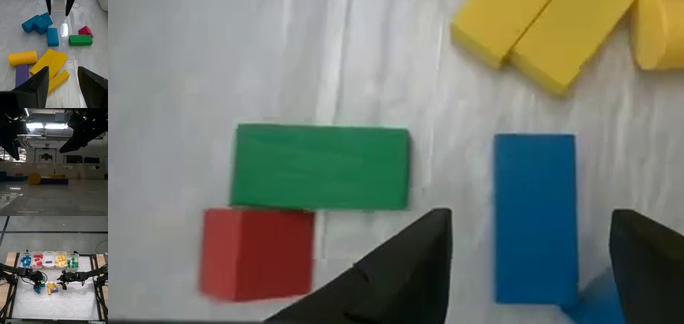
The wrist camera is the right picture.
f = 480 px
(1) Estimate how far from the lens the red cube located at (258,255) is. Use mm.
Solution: 172 mm
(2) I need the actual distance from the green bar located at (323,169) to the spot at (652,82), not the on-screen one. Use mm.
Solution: 131 mm
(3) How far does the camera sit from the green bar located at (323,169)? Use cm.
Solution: 17.3 cm
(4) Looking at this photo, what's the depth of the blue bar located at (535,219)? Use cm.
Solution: 16.3 cm
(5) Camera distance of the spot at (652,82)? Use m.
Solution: 0.177 m
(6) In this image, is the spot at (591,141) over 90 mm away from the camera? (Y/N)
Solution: Y
